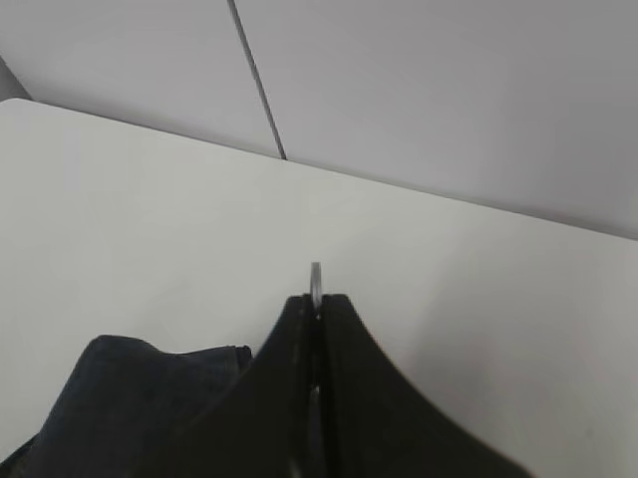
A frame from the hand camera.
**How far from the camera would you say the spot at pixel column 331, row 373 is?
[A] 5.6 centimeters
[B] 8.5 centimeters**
B

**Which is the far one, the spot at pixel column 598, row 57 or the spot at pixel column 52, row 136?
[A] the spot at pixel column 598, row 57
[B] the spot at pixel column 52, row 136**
B

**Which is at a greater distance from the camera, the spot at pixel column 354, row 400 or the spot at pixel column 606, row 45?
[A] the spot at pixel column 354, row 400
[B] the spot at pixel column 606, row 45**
B

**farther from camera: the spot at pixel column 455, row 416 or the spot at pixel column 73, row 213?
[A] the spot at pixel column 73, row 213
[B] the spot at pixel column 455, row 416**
A

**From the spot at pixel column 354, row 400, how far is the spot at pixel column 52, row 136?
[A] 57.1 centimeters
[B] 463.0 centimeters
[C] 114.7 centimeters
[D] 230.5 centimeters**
A

